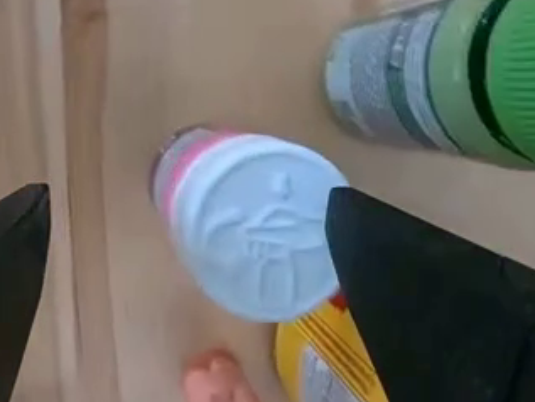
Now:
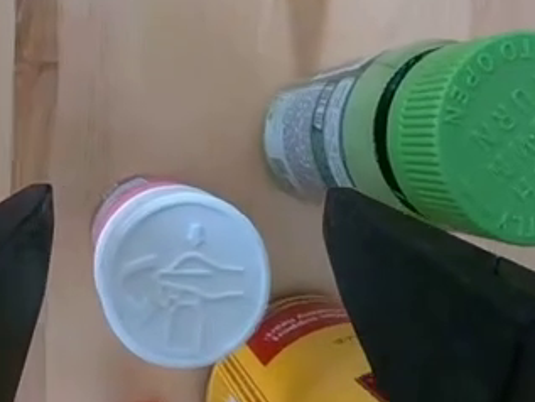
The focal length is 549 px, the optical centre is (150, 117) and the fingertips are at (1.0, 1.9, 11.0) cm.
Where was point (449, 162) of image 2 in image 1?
out of view
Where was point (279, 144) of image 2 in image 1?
[345, 85]
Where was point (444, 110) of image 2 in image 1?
out of view
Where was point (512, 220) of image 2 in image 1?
out of view
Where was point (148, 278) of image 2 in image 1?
[234, 233]
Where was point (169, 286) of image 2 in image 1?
[257, 240]
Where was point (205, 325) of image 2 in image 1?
[295, 277]
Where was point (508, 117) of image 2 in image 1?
out of view
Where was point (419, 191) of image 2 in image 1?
[527, 130]
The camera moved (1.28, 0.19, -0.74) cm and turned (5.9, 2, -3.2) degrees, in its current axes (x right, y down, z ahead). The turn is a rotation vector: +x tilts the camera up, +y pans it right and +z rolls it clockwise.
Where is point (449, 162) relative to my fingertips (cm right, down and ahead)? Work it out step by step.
In image 1: out of view, so can't triangulate
Depth by eye ≈ 10.8 cm
Right of the camera = (x - centre x) * depth / focal length = (449 - 150) * 10.8 / 549 = 5.9 cm
Down from the camera = (y - centre y) * depth / focal length = (162 - 117) * 10.8 / 549 = 0.9 cm
From the fingertips = (right, down, depth) - fingertips = (5.9, 0.9, 10.8) - (1.0, 1.9, 11.0) = (4.9, -1.0, -0.2) cm
Between the fingers? maybe
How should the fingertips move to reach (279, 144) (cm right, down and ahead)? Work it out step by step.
In image 1: (345, 85)
Lens distortion: small
Without the rotation = (345, 85) rotated by (-5.9, -2, 3.2) degrees = (324, 152)
Disparity in x = 324 - 279 = 45 px
Pixels from centre = 324 - 150 = 174 px
Depth = (focal length * move right - pixels from centre * move ahead) / disparity = (549 * 1.28 - 174 * (-0.74)) / 45 = (702.72 - (-128.76)) / 45 = 831.48 / 45 = 18.5 cm
Right of the camera = (x - centre x) * depth / focal length = (279 - 150) * 18.5 / 549 = 4.3 cm
Down from the camera = (y - centre y) * depth / focal length = (144 - 117) * 18.5 / 549 = 0.9 cm
From the fingertips = (right, down, depth) - fingertips = (4.3, 0.9, 18.5) - (1.0, 1.9, 11.0) = (3.3, -1.0, 7.5) cm
Between the fingers? no
